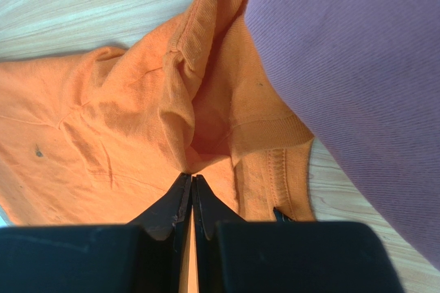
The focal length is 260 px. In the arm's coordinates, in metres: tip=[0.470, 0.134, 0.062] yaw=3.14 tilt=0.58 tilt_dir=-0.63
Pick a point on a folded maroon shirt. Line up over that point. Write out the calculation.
Folded maroon shirt: at (363, 91)
Going straight down, the gripper lands at: (205, 158)
Error right in the picture ~ 0.065 m
Error up in the picture ~ 0.070 m
Picture right, in the arm's axes = (cos(yaw), sin(yaw)) = (cos(3.14), sin(3.14)) = (-1.000, 0.002)
Picture up, in the arm's axes = (-sin(yaw), cos(yaw)) = (-0.002, -1.000)
Move = error right * picture right + error up * picture up = 0.065 * (-1.000, 0.002) + 0.070 * (-0.002, -1.000) = (-0.065, -0.070) m
Goal = tip + move = (0.470, 0.134) + (-0.065, -0.070) = (0.405, 0.064) m
Distance to move = sqrt((-0.065)**2 + (-0.070)**2) = 0.096 m
Already lined up (within 0.02 m)? 0.096 >= 0.02, so no
